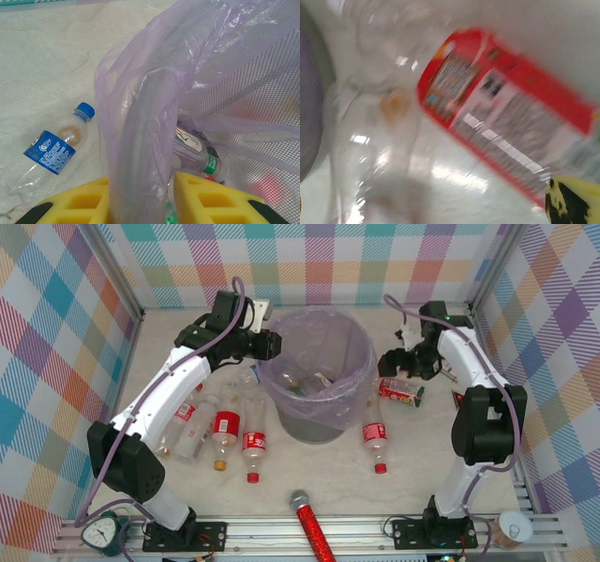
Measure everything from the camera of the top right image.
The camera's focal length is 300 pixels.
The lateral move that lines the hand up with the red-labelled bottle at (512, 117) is 0.042 m right.
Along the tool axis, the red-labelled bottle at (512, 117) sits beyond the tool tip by 0.047 m.
